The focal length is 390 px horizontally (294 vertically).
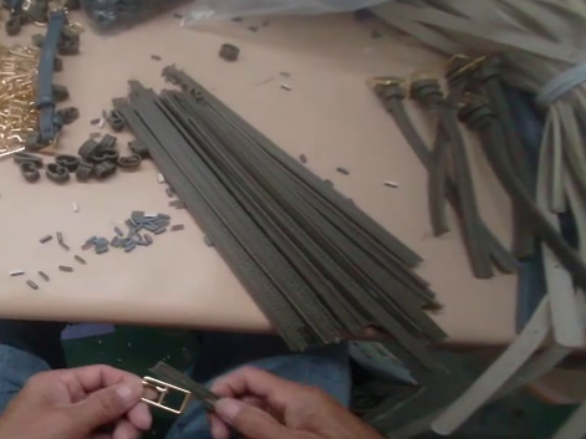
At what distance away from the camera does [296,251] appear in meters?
0.322

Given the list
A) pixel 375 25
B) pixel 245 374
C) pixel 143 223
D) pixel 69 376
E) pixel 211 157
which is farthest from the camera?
pixel 375 25

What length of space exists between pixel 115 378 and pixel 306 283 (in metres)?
0.158

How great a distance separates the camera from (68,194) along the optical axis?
0.281 meters

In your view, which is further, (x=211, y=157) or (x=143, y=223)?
(x=211, y=157)

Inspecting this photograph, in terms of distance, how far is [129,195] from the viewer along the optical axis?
301 millimetres

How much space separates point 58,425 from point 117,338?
2.714 ft

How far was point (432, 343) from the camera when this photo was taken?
322mm

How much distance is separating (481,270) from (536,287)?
0.040 m

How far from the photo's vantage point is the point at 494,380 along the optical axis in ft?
1.126

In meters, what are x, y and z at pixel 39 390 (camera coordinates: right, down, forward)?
(-0.128, 0.126, 0.177)

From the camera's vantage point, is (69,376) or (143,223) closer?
(69,376)

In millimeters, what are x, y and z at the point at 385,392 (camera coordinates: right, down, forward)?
(169, 438, 869)

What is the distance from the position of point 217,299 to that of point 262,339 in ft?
0.259

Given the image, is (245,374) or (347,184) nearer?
(245,374)

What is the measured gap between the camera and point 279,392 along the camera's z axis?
23.6 cm

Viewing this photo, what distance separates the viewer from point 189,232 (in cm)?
30.3

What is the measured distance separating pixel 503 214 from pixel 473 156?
7.2 cm

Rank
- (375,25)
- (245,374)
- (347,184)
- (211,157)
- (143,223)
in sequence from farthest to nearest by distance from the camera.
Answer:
(375,25), (347,184), (211,157), (143,223), (245,374)

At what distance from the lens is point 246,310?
0.923 ft

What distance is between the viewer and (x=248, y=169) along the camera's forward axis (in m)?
0.343

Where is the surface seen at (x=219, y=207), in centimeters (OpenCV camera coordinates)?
(-5.2, -1.4, 32.0)

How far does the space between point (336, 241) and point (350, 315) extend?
72 mm
